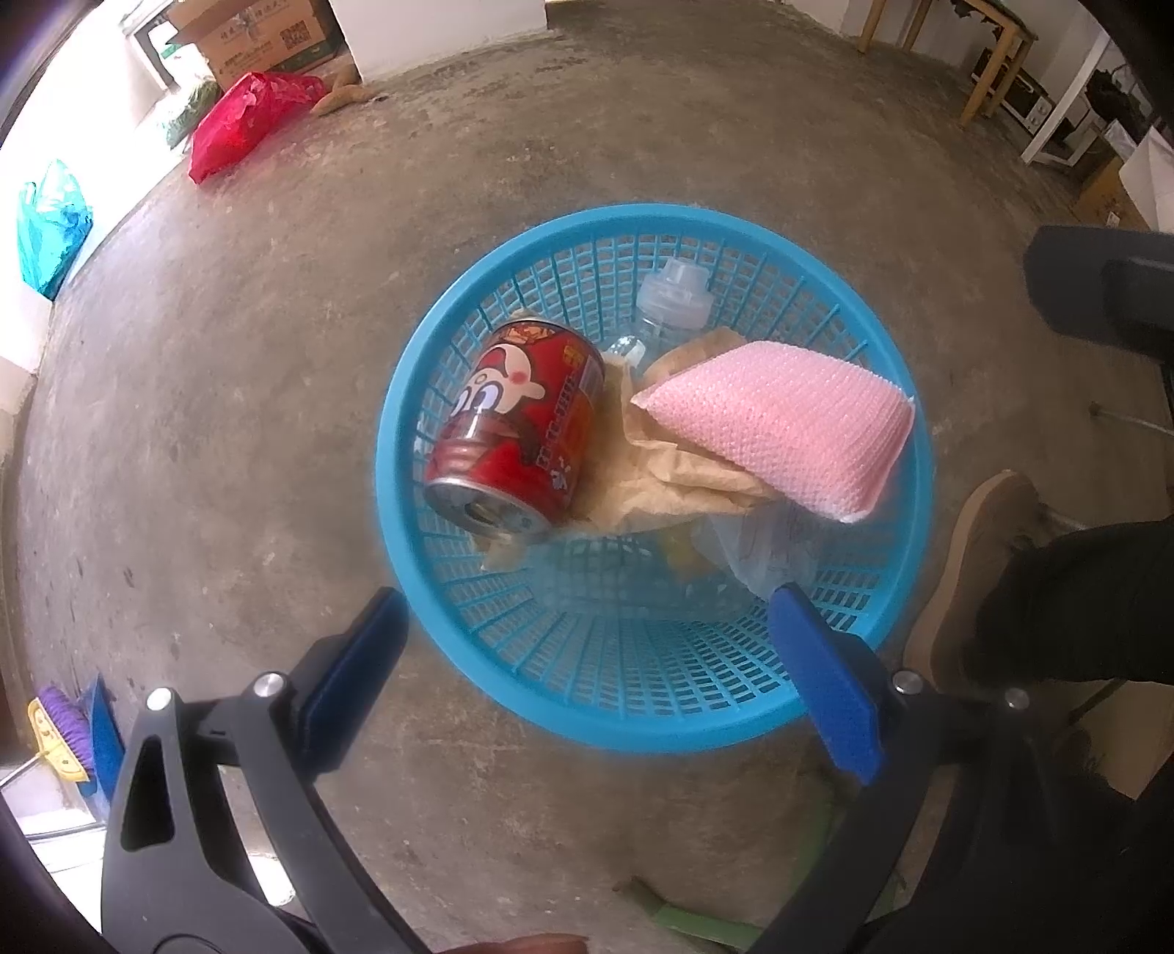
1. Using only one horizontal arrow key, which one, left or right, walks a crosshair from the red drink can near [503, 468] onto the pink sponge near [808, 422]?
Right.
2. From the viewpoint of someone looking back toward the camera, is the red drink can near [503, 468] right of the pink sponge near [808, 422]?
Yes.
